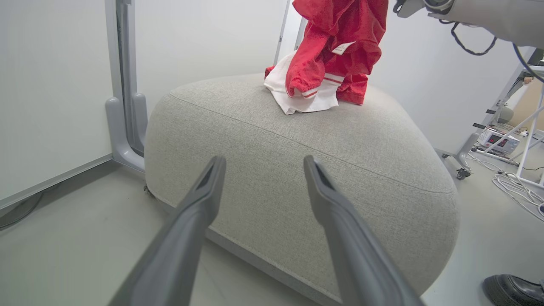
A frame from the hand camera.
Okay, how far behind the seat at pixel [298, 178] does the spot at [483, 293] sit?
Looks like 22.3 centimetres.
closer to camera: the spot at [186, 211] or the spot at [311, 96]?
The spot at [186, 211], it seems.
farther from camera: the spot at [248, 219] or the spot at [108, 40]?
I think the spot at [108, 40].
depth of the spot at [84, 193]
Depth: 53.3 centimetres.
